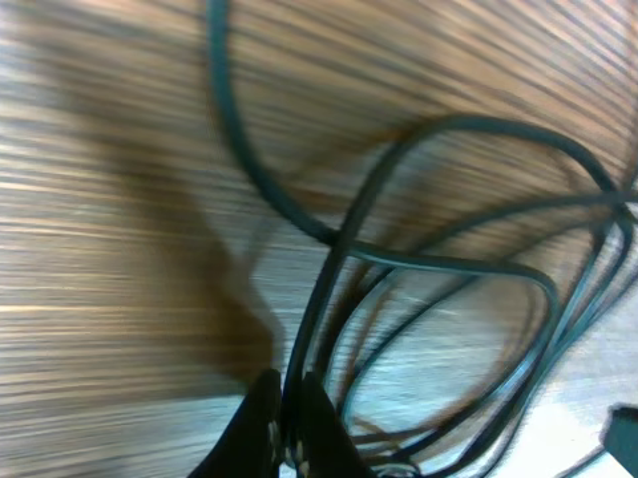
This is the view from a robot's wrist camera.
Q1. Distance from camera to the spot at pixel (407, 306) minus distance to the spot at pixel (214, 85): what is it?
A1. By about 47 millimeters.

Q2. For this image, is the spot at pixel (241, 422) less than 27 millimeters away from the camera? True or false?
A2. false

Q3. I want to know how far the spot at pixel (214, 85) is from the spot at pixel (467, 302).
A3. Looks like 96 millimeters.

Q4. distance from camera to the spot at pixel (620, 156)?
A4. It's 143 millimeters away.

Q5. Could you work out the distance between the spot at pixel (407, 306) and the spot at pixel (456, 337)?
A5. Best guess: 29 millimeters.

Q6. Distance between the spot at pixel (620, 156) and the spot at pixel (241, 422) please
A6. That's roughly 143 millimeters.

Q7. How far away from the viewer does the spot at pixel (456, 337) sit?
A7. Estimated at 134 millimeters.

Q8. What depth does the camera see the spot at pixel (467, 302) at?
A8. It's roughly 129 millimeters from the lens.

